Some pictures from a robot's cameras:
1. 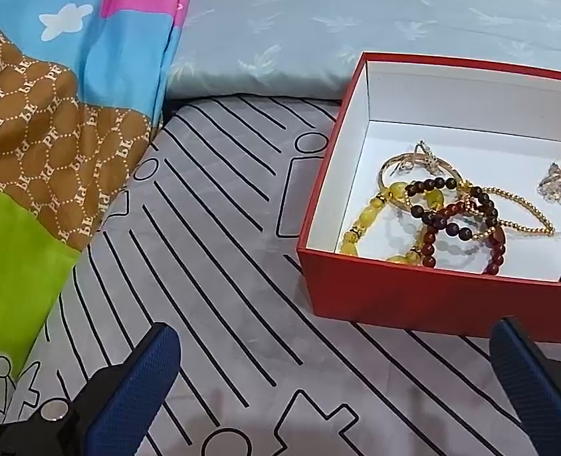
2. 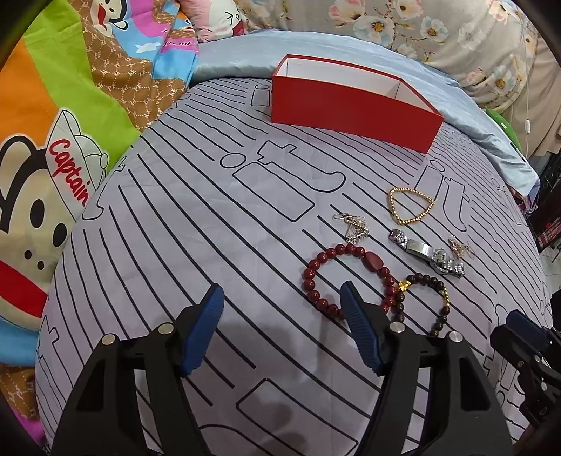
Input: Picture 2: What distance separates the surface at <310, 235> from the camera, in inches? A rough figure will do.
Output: Roughly 6 inches.
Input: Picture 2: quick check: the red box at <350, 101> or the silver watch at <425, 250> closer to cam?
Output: The silver watch, it seems.
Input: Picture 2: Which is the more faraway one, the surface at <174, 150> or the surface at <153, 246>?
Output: Farther: the surface at <174, 150>
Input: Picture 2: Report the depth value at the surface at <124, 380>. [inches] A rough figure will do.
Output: It's 2 inches away.
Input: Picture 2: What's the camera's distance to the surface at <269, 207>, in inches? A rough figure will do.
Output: About 7 inches.
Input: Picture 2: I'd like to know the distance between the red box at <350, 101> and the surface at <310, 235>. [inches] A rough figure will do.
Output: Looks like 7 inches.
